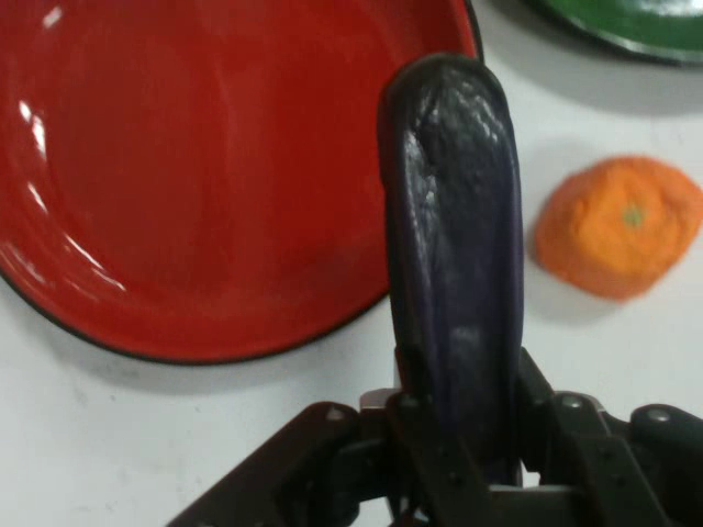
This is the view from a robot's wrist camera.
Point 589,441 is how far from the camera? Answer in inches. Just the number.

4.5

Find the distance between point 570,29 and the camera. Answer in inches. Just the number.

11.8

Find the distance between point 356,49 and the camera. Answer in inches. Just the number.

12.4

depth of point 60,306
Answer in inches. Just the number.

11.6

Between point 296,439 and point 345,33, which is nearer the lens?

point 296,439

